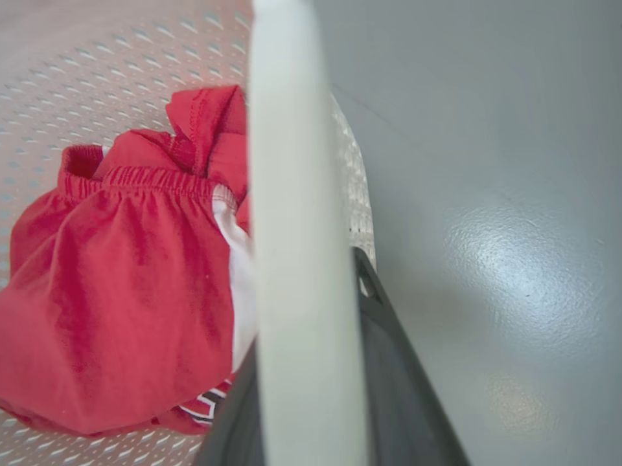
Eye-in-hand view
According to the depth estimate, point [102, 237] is 15.0 centimeters from the camera.
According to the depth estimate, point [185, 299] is 14.3 centimeters from the camera.
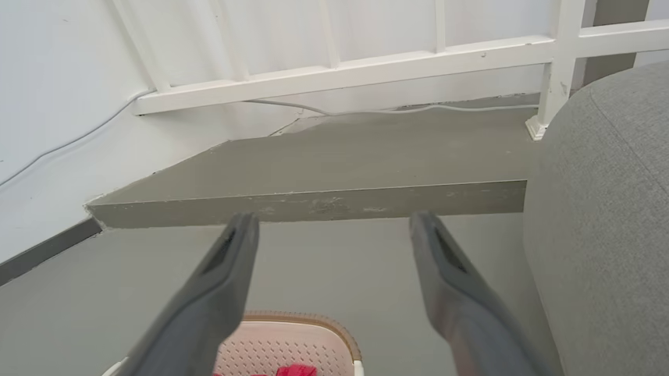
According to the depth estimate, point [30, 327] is 70.8 centimeters from the camera.
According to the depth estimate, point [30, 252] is 84.5 centimeters from the camera.
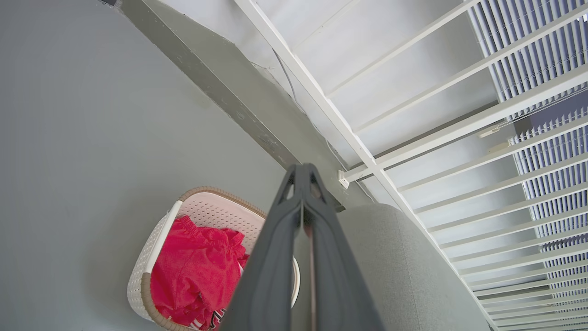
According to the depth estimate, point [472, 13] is 60.3 centimeters from the camera.
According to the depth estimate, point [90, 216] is 38.0 centimeters from the camera.
